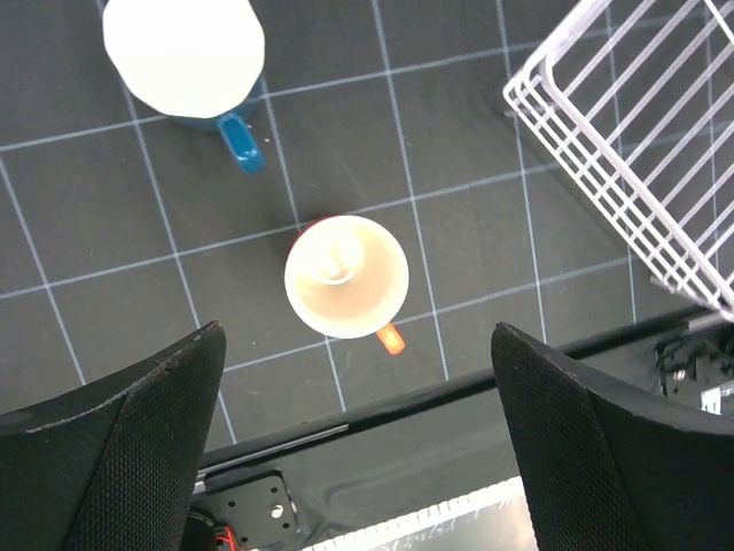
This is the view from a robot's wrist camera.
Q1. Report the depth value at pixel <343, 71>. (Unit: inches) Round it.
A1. It's about 15 inches away.

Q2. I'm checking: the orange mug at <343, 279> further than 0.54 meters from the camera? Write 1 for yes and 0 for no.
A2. 0

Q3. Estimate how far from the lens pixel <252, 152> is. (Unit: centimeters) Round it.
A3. Approximately 28 centimeters.

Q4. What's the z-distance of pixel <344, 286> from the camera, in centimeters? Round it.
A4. Its depth is about 38 centimeters.

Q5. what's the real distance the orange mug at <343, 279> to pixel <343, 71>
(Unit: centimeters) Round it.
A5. Roughly 17 centimeters in a straight line.

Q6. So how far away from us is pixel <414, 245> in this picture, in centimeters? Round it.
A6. Approximately 41 centimeters.

